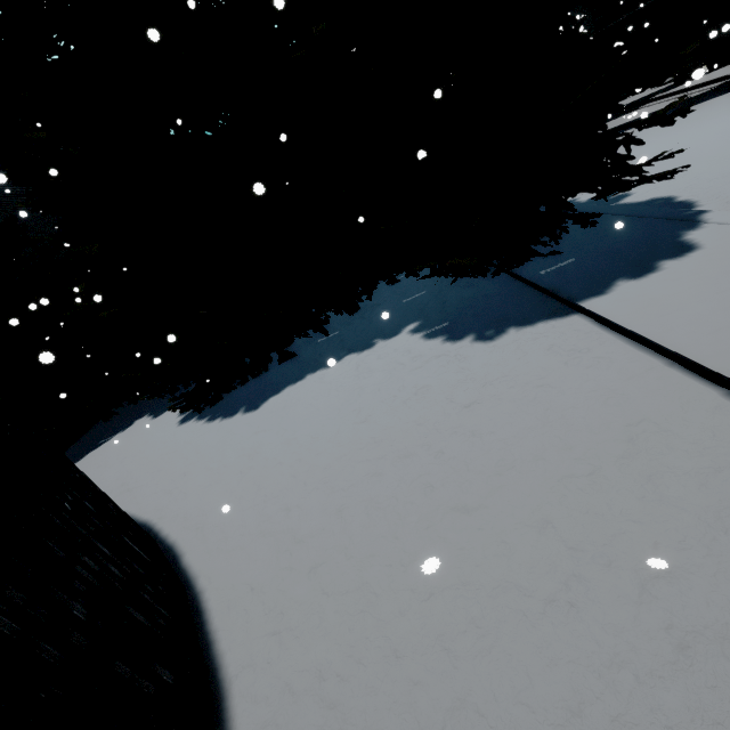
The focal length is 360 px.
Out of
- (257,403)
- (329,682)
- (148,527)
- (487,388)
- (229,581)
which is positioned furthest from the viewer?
(257,403)

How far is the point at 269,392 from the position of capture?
8.41 meters

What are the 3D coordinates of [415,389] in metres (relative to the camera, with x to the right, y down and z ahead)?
(0.79, 0.38, 5.71)

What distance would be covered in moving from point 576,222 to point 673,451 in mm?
5326

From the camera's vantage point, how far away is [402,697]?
8.11 ft

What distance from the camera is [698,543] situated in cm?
246

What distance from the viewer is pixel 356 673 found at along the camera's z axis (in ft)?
8.92

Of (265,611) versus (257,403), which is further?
(257,403)

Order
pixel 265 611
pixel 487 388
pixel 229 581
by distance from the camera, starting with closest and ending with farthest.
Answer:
pixel 265 611
pixel 229 581
pixel 487 388

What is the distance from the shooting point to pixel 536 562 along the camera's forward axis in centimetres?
281

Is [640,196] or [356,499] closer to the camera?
[356,499]

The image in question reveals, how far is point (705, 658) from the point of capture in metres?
2.02

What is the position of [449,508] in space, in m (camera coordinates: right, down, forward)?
(0.84, 1.41, 3.59)

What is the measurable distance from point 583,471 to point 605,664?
1479 millimetres

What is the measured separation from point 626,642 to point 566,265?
6136mm

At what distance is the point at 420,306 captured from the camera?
8.83m

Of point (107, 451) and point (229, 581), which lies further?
point (107, 451)

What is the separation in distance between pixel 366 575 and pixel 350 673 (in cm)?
74

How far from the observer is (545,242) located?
23.0 feet

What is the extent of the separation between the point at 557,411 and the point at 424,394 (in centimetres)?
191

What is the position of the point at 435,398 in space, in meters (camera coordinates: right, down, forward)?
(1.01, 0.49, 5.26)

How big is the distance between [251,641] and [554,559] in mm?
2741

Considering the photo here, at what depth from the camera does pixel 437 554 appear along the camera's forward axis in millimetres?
3223
